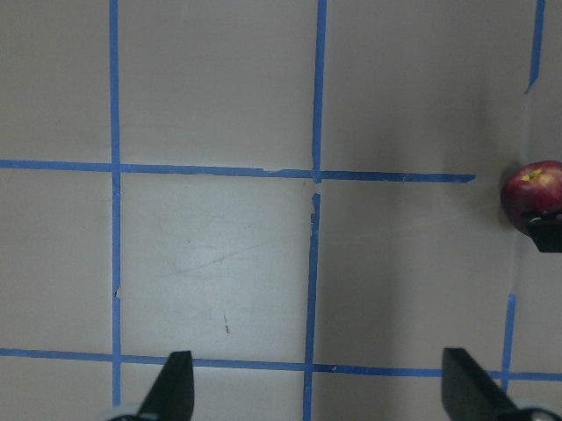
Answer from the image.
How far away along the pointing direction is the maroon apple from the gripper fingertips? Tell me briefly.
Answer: Looks like 10 inches.
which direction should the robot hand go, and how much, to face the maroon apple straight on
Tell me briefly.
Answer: Roughly 9 inches to the right and 2 inches up.
